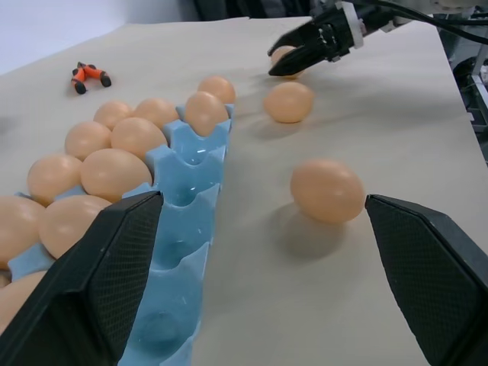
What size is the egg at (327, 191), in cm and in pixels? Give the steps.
Real span: about 4.0 cm
Edges: (290, 191), (364, 191)
Apparent span = 364 - 290 = 74 px
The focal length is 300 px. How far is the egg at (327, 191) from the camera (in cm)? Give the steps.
Depth = focal length * real span / apparent span = 300 * 4.0 / 74 = 16.2 cm
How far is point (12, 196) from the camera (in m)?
0.16
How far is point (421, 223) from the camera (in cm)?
7.2
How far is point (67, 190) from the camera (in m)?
0.18
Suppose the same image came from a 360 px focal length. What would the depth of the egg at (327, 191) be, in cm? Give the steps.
Depth = focal length * real span / apparent span = 360 * 4.0 / 74 = 19.5 cm
